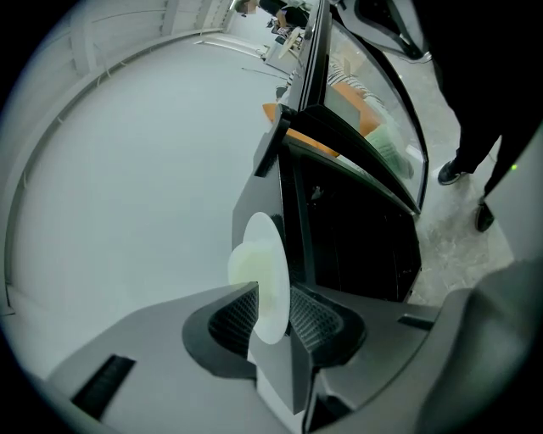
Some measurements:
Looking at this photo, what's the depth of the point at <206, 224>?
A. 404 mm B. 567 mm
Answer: B. 567 mm
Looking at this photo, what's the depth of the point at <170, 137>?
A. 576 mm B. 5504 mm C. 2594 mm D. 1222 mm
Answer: A. 576 mm
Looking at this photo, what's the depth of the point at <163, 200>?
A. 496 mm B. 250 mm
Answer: A. 496 mm
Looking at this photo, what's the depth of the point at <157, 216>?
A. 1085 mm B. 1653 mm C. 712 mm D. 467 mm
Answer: D. 467 mm
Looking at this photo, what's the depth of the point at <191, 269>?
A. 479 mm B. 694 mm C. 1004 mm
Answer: A. 479 mm
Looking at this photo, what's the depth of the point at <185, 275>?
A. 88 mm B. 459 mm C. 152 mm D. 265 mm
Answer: B. 459 mm
